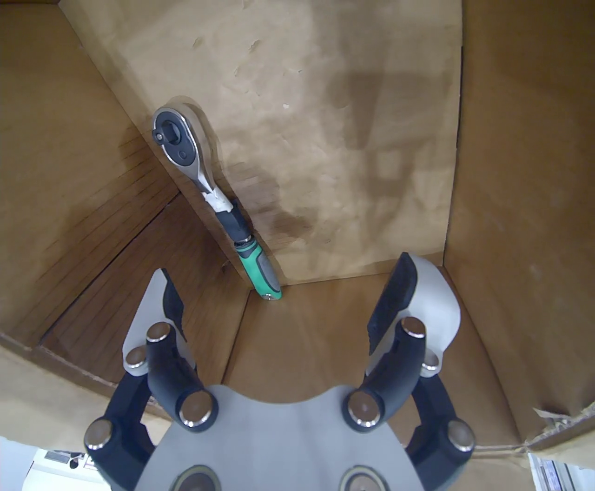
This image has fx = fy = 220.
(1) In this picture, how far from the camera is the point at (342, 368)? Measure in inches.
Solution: 7.6 inches
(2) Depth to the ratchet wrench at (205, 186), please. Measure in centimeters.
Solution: 17.5 centimeters
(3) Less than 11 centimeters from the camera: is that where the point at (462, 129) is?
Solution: no
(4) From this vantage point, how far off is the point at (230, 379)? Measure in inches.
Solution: 8.5 inches
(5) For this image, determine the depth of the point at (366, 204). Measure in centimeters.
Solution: 18.9 centimeters
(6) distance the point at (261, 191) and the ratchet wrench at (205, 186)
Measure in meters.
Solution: 0.045 meters
